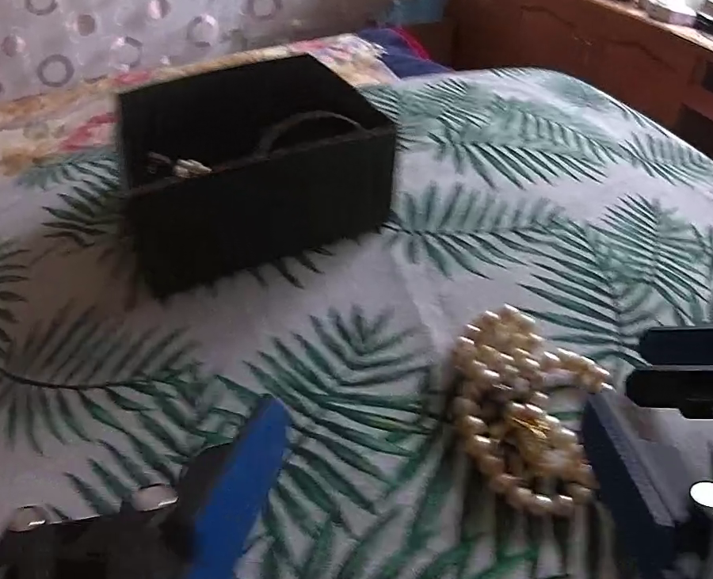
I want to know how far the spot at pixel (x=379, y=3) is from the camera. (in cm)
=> ~199.4 centimetres
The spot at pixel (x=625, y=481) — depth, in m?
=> ~0.078 metres
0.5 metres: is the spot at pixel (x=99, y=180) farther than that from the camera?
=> No
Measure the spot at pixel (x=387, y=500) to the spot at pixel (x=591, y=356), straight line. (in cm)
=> ~10.5 centimetres
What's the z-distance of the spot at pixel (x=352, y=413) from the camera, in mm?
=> ~172 millimetres
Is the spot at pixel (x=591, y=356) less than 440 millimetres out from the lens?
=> Yes
